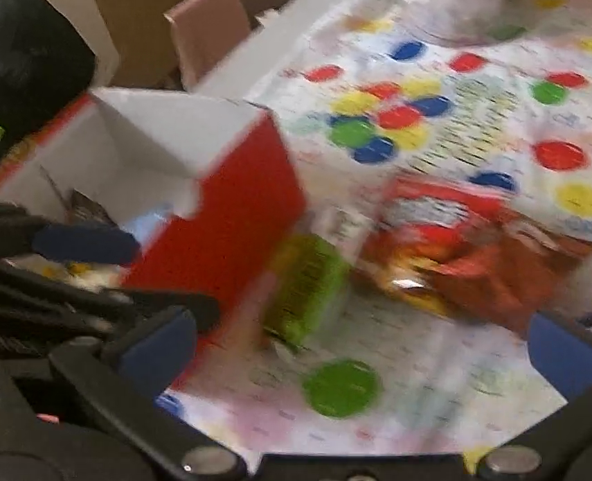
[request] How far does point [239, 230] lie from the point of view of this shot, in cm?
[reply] 38.1 centimeters
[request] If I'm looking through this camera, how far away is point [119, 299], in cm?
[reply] 15.9 centimeters
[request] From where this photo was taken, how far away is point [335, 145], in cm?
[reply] 49.6 centimeters
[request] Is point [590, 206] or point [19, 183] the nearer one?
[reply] point [590, 206]
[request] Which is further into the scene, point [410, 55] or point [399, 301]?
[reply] point [410, 55]
